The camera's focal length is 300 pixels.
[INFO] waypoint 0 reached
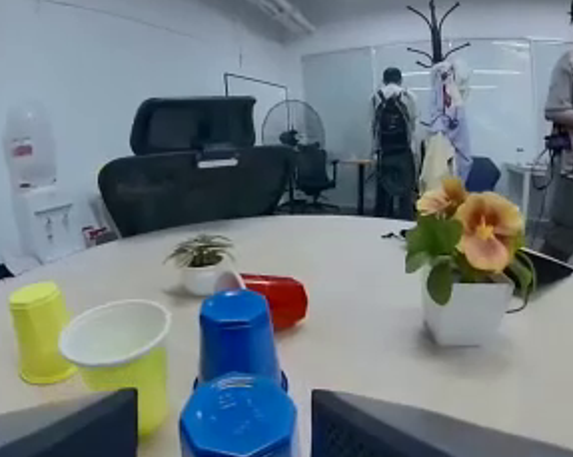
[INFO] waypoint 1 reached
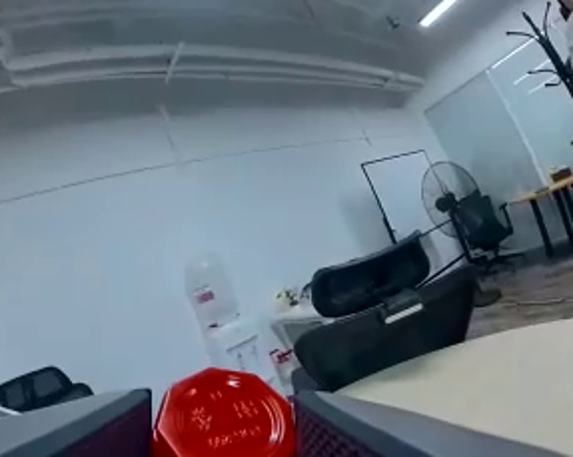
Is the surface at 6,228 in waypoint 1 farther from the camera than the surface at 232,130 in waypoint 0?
yes

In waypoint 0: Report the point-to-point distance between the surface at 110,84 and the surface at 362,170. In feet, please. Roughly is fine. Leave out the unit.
10

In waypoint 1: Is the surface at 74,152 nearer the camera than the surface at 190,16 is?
yes

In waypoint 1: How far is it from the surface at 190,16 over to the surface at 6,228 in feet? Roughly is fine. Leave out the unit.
8

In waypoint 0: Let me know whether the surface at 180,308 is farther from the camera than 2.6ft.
no

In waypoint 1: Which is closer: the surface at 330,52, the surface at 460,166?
surface at 330,52

